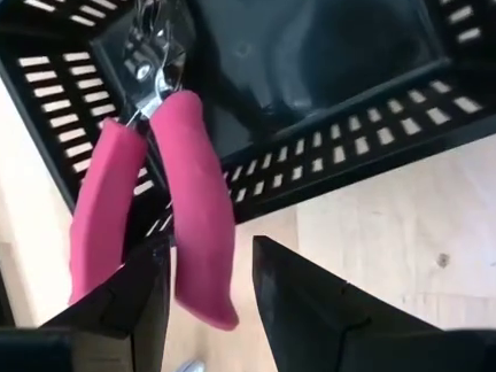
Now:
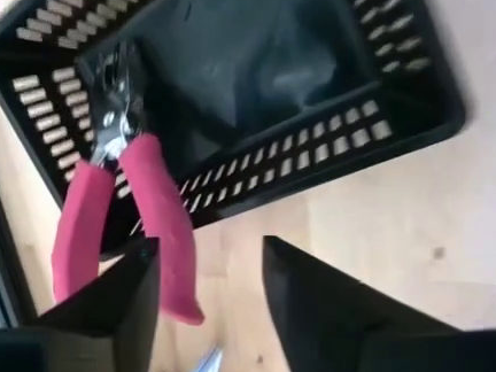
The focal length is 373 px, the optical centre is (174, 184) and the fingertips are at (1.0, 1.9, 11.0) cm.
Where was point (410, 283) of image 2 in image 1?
[411, 292]
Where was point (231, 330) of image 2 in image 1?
[213, 344]
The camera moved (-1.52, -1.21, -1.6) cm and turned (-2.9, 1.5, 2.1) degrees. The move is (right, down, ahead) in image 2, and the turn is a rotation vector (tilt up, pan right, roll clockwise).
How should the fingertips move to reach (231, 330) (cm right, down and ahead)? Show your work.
Same point in image 1: (213, 344)
Lens distortion: small
Corrected for the turn = (213, 344) rotated by (2.9, -1.5, -2.1) degrees = (208, 320)
Parallax in x = 208 − 231 = -23 px
Pixels from centre = 208 − 174 = 34 px
Depth = (focal length × move right − pixels from centre × move ahead) / parallax = (373 × (-1.52) − 34 × (-1.6)) / (-23) = (-566.96 − (-54.4)) / (-23) = -512.56 / (-23) = 22.3 cm
Right of the camera = (x − centre x) × depth / focal length = (231 − 174) × 22.3 / 373 = 3.4 cm
Down from the camera = (y − centre y) × depth / focal length = (330 − 184) × 22.3 / 373 = 8.7 cm
Offset = (right, down, depth) − fingertips = (3.4, 8.7, 22.3) − (1.0, 1.9, 11.0) = (2.4, 6.8, 11.3) cm
Between the fingers? no
